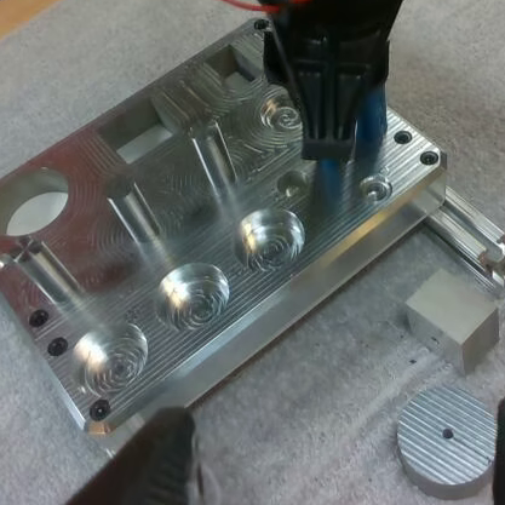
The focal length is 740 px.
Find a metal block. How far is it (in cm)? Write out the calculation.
Location: (454, 320)
Opposite edges: (416, 291), (491, 347)
Size in the image = √((491 - 416)² + (347 - 291)²) = 94 px
Actual size ≈ 5.2 cm
Distance from the camera = focal length × actual size / size in the image = 740 × 5.2 / 94 = 40.9 cm
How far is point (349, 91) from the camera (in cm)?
31.5
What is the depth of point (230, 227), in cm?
41.5
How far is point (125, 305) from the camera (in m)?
0.397
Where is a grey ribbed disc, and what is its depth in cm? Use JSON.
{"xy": [447, 429], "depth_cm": 36.7}
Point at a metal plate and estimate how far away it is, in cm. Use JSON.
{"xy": [194, 239], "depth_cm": 41.4}
